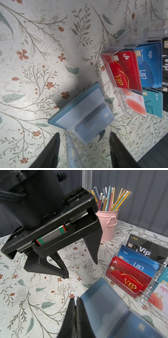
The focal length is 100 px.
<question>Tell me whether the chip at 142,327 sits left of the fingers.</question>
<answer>no</answer>
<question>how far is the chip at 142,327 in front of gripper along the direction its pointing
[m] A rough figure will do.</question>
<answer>0.03</answer>
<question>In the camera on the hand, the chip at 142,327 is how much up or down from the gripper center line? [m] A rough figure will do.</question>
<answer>0.10 down</answer>
